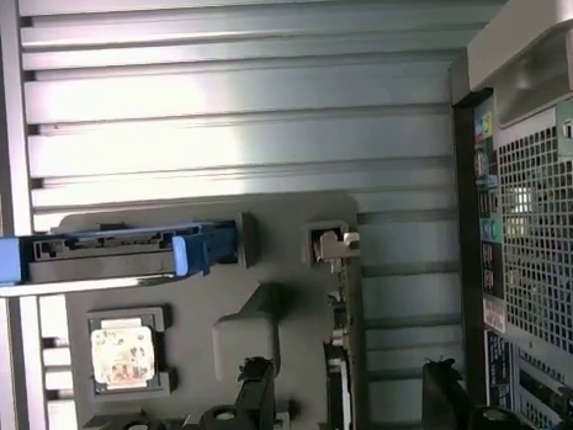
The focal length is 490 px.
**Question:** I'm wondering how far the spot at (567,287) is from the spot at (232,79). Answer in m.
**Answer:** 0.263

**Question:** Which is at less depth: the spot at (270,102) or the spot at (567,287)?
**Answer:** spot at (567,287)

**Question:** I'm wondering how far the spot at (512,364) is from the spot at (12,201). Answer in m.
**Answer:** 0.388

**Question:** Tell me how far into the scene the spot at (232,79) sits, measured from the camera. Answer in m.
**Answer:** 0.366

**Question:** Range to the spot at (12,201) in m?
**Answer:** 0.377

